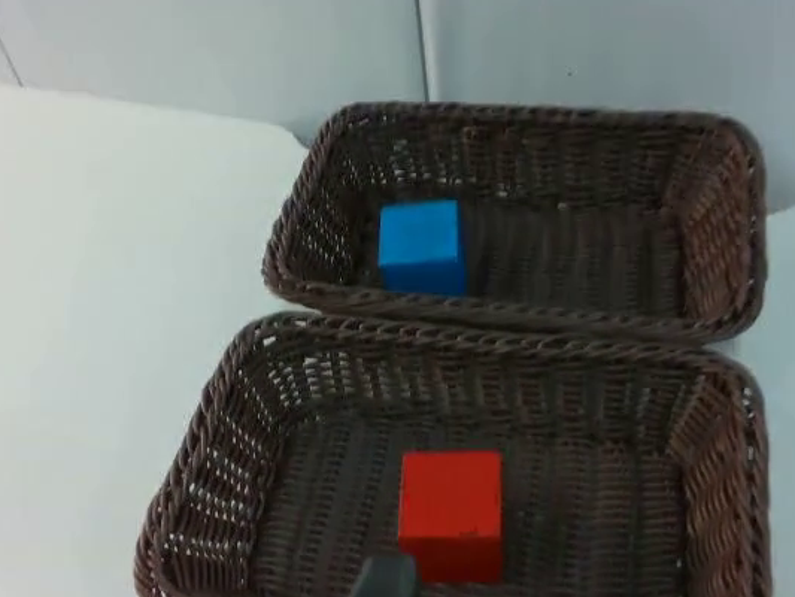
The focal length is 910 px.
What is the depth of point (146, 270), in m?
0.670
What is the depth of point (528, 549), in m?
0.478
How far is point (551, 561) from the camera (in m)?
0.472
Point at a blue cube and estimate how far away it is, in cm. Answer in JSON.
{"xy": [419, 235], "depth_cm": 56.0}
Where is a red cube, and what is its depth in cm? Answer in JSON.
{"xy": [449, 500], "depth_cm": 44.3}
